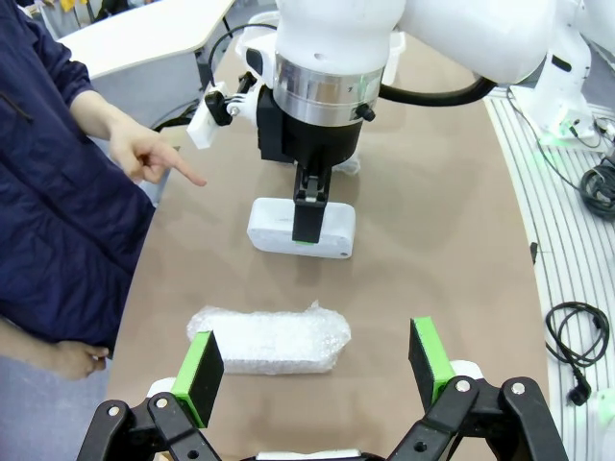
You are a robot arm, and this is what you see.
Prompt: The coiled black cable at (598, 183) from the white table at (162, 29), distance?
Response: approximately 1374 mm

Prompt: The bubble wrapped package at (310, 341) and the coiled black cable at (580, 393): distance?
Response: approximately 487 mm

